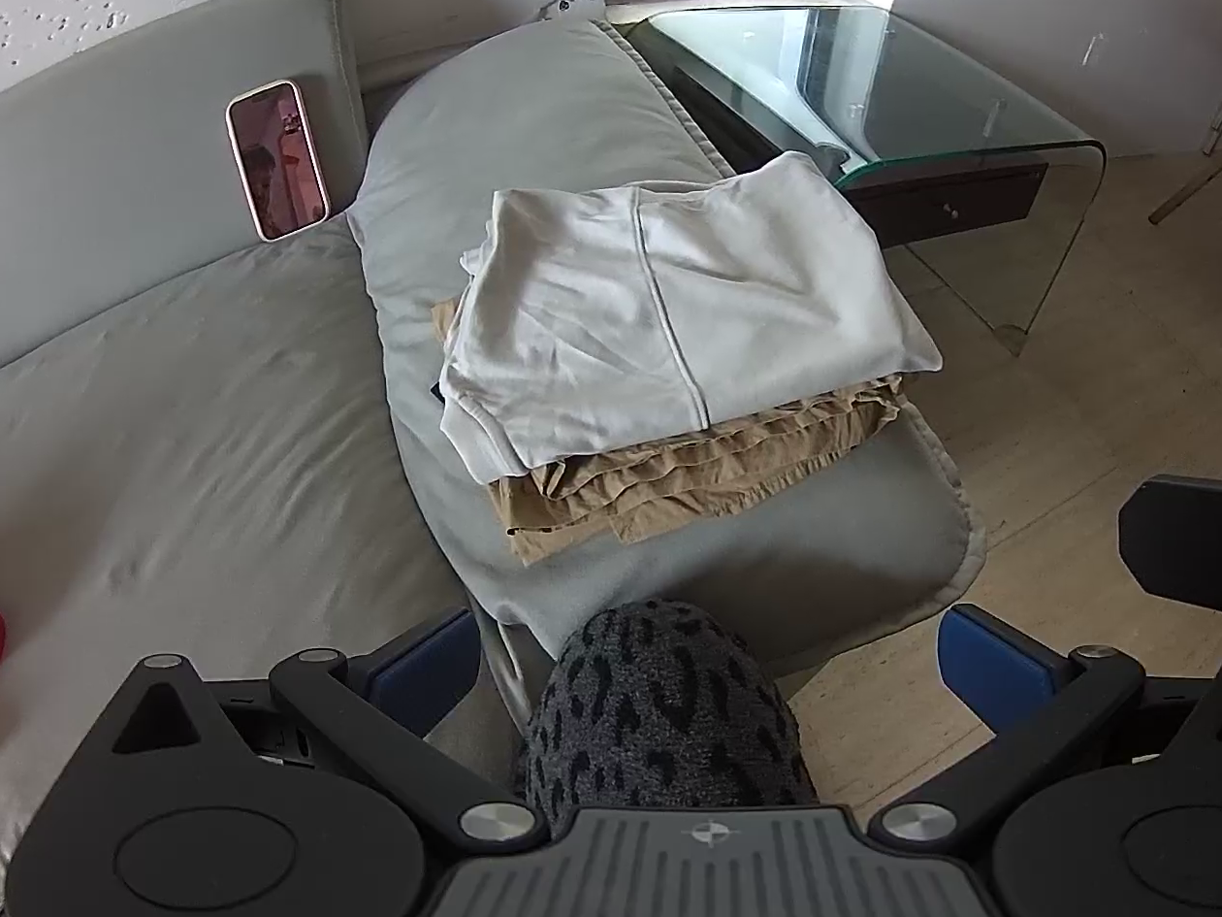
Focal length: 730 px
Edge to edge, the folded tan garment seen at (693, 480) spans 5 cm.
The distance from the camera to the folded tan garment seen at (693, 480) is 38 cm.
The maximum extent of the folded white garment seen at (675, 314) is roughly 28 cm.
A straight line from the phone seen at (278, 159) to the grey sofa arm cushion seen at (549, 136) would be 30 cm long.
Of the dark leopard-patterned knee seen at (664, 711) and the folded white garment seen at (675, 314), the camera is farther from the folded white garment.
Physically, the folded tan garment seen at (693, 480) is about 22 cm in length.
